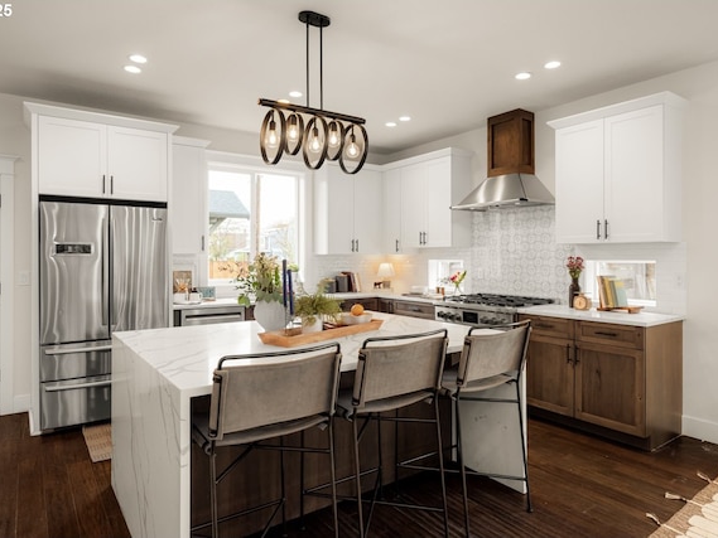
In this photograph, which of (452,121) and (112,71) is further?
(452,121)

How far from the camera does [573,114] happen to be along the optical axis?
14.5ft

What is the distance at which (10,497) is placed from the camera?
276 cm

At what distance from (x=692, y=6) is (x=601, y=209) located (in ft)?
5.05

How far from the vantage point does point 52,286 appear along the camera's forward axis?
3813mm

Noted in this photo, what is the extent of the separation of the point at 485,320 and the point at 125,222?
10.7 ft

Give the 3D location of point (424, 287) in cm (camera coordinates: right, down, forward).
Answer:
(80, 23, 595)

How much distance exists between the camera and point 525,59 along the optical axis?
3491 mm

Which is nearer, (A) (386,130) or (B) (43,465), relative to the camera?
(B) (43,465)

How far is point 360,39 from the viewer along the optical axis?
318 cm

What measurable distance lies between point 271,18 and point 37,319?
292cm

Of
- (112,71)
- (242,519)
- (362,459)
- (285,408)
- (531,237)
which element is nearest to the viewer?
(285,408)

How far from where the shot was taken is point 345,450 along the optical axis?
267cm

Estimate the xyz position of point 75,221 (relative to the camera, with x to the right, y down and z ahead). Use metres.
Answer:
(-2.27, -0.38, 3.90)

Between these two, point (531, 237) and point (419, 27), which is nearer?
point (419, 27)

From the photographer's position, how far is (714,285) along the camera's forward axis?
11.6 feet

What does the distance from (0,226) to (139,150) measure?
53.3 inches

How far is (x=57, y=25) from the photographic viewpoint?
2.97m

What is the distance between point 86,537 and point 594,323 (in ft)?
11.3

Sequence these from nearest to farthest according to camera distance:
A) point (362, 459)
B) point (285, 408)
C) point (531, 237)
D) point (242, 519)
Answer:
1. point (285, 408)
2. point (242, 519)
3. point (362, 459)
4. point (531, 237)

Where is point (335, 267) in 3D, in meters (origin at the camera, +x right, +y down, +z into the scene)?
(-0.30, -0.02, 6.16)

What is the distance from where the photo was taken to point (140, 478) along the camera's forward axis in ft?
7.24

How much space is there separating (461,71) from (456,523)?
3087 millimetres
